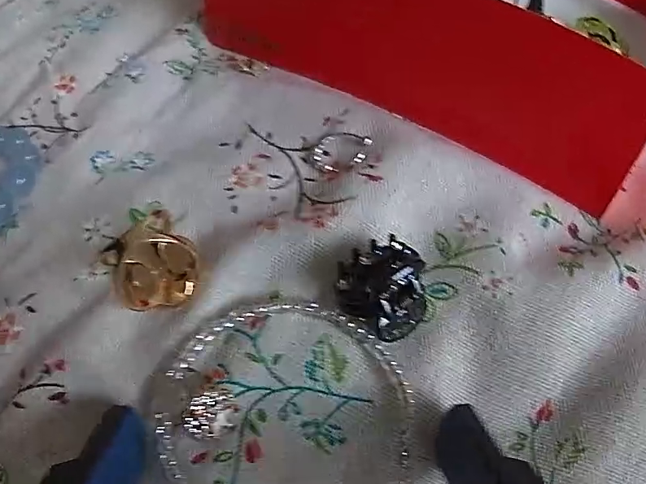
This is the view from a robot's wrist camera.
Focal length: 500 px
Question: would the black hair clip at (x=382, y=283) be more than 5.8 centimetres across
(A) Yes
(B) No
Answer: (B)

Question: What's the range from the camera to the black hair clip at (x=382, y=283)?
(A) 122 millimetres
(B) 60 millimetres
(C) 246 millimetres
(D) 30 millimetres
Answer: (A)

